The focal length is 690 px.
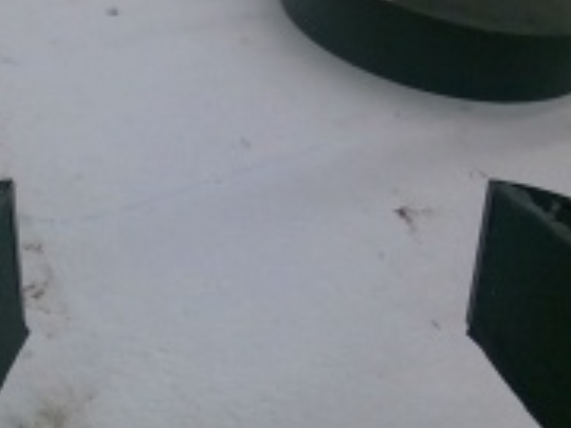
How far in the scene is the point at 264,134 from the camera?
246mm

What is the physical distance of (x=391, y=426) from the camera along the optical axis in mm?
168

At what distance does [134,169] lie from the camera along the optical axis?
0.721ft

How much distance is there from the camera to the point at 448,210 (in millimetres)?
233

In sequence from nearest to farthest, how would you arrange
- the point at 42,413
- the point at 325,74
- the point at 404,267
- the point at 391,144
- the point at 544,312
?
the point at 544,312 → the point at 42,413 → the point at 404,267 → the point at 391,144 → the point at 325,74

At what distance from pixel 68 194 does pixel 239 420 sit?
0.09m

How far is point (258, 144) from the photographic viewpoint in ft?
0.79

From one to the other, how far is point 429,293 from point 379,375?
3.6 cm

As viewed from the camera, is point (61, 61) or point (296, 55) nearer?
point (61, 61)

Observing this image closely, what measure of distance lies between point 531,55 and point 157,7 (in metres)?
0.15

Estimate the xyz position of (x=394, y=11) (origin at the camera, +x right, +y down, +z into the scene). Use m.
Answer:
(0.040, -0.077, 0.271)

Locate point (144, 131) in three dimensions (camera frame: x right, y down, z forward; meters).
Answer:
(-0.049, -0.029, 0.236)

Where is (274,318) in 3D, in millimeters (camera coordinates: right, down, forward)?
(-4, 28, 185)

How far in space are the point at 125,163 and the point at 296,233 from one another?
61 millimetres

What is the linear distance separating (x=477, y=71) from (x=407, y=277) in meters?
0.11

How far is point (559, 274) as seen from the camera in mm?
93

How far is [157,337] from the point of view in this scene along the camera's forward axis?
0.17m

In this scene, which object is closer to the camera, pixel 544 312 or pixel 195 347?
pixel 544 312

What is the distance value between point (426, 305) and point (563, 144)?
0.369 ft

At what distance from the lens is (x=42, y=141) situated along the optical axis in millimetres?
222

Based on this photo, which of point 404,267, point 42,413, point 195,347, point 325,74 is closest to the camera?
point 42,413

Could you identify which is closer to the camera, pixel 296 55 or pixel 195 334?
pixel 195 334

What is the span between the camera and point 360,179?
0.24m
